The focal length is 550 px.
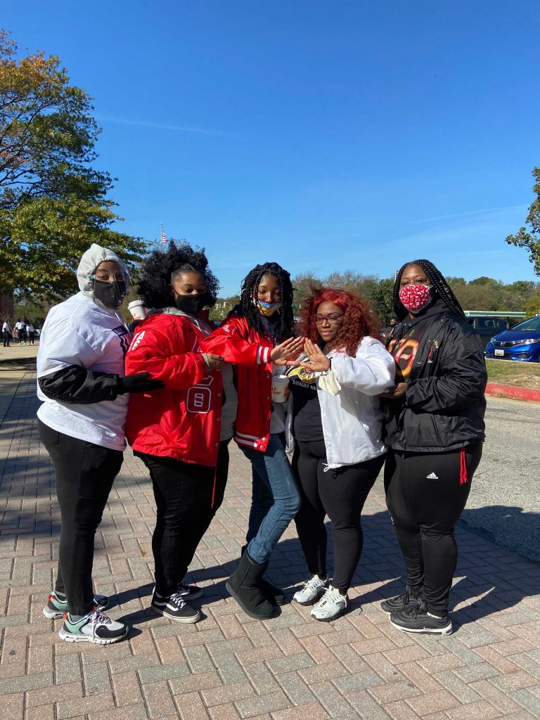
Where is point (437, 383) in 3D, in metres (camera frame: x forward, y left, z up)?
(2.71, -0.83, -0.12)

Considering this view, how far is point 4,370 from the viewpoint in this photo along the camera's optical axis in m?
17.2

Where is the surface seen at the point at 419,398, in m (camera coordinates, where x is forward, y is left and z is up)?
(2.73, -0.74, -0.19)

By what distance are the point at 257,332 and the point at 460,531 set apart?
2.76 meters

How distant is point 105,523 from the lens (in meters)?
4.52

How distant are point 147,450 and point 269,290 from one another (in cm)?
107

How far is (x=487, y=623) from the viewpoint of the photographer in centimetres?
311

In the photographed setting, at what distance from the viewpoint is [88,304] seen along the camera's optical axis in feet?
8.95

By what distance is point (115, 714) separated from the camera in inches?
90.0

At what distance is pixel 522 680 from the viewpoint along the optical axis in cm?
257

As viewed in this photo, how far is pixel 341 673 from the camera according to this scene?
8.53 ft

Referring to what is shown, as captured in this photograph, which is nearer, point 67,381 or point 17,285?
point 67,381

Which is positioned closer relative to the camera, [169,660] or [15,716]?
[15,716]

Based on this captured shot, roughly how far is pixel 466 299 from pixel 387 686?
5203 centimetres

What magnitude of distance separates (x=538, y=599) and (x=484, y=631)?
640 millimetres

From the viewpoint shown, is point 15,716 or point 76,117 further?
point 76,117

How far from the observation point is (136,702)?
2.36 meters

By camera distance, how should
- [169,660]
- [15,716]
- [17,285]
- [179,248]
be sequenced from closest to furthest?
[15,716] < [169,660] < [179,248] < [17,285]

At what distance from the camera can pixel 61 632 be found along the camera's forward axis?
283cm

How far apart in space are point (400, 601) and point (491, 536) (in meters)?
1.66

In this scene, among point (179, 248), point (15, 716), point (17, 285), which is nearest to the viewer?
point (15, 716)

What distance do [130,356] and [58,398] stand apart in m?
0.38

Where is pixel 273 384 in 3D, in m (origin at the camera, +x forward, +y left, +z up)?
(3.10, -0.02, -0.14)
